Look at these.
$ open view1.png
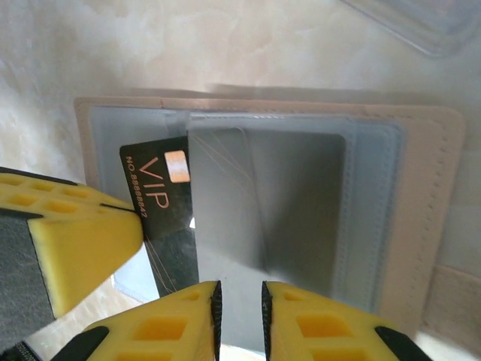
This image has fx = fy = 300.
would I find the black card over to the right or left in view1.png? Left
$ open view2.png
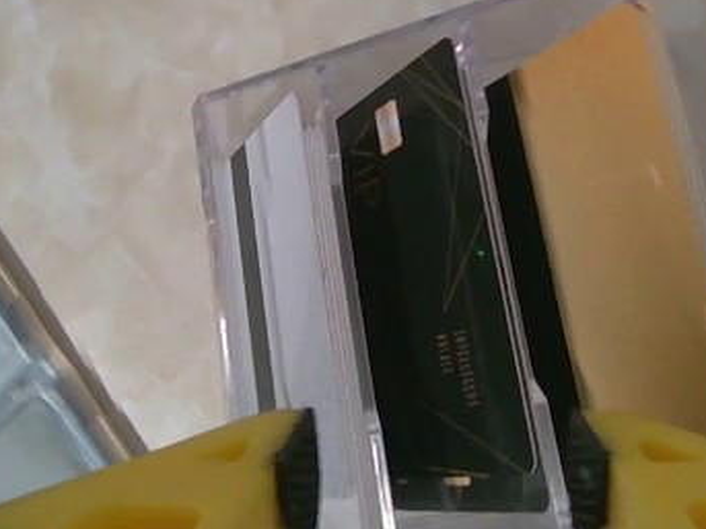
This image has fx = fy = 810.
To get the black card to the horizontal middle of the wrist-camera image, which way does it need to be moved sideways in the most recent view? Left
